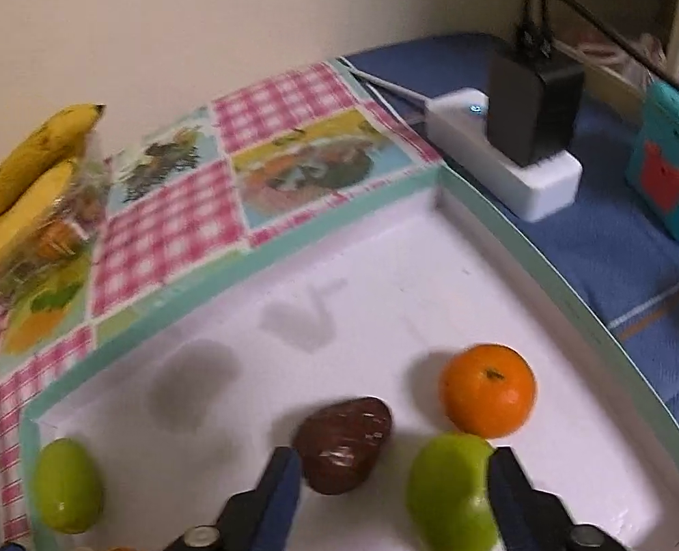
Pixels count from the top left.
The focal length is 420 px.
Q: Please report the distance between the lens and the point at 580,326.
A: 16.3 cm.
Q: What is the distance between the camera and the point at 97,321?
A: 24.9 cm.
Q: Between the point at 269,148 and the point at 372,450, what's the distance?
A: 26.1 cm.
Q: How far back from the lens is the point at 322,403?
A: 18.6 cm.
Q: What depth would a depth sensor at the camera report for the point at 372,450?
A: 14.8 cm.
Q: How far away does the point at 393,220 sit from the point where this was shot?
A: 23.7 cm.
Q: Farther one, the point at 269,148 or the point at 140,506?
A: The point at 269,148.
